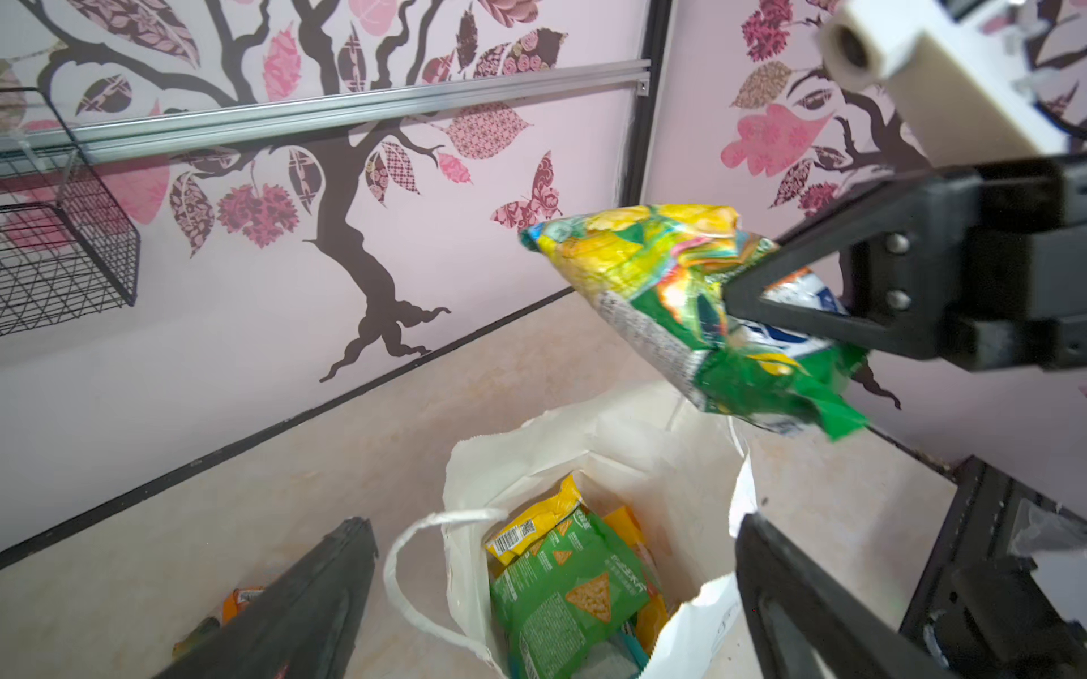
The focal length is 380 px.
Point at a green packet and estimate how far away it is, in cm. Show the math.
Position in the image: (575, 585)
Opposite edges: (521, 557), (601, 641)
Span in the image = sqrt((601 - 521)^2 + (641 - 557)^2) = 116 px
Real span ≈ 10.7 cm
Distance from the camera = focal length * real span / span in the image = 380 * 10.7 / 116 = 35.1 cm
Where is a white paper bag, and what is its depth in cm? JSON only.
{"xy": [658, 451], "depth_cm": 39.6}
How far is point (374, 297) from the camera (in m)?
0.664
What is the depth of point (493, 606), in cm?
39.1
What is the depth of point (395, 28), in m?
0.498
